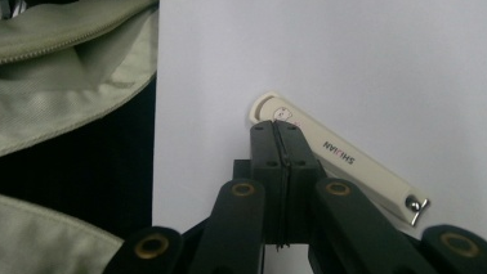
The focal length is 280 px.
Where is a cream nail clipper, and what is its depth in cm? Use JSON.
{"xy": [348, 164], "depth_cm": 10.8}
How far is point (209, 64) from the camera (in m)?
0.126
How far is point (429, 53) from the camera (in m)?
0.117
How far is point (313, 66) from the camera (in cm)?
12.0
